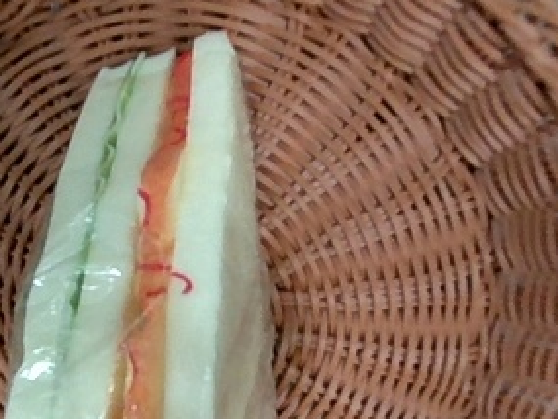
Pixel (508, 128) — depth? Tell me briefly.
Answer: The image puts pixel (508, 128) at a depth of 22.8 centimeters.
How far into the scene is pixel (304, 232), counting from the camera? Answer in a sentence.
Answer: Seen from the camera, pixel (304, 232) lies at a depth of 25.4 centimeters.
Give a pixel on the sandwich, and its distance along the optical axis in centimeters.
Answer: (141, 312), 17.7 centimeters
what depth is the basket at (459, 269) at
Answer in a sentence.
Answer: From where the picture was taken, the basket at (459, 269) is about 25.6 centimeters away.
